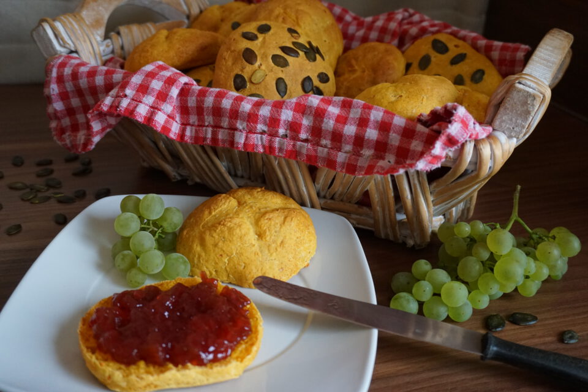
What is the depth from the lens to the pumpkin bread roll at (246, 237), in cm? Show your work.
Edges: (177, 237), (317, 238)
Physical size across the view ≈ 7.9 cm
Apparent size = √((317 - 177)² + (238 - 237)²) = 140 px
Focal length ≈ 870 px
Distance from the camera = focal length × physical size / apparent size = 870 × 7.9 / 140 = 49.1 cm
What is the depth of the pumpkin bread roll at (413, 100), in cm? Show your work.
Edges: (356, 98), (458, 93)
Physical size across the view ≈ 6.1 cm
Apparent size = √((458 - 356)² + (98 - 93)²) = 102 px
Distance from the camera = focal length × physical size / apparent size = 870 × 6.1 / 102 = 52.0 cm
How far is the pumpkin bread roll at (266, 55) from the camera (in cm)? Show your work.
Edges: (217, 54), (334, 71)
Physical size across the view ≈ 7.4 cm
Apparent size = √((334 - 217)² + (71 - 54)²) = 118 px
Distance from the camera = focal length × physical size / apparent size = 870 × 7.4 / 118 = 54.6 cm
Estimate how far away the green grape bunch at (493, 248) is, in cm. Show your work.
Edges: (400, 309), (560, 226)
Physical size across the view ≈ 10.2 cm
Apparent size = √((560 - 400)² + (309 - 226)²) = 180 px
Distance from the camera = focal length × physical size / apparent size = 870 × 10.2 / 180 = 49.3 cm
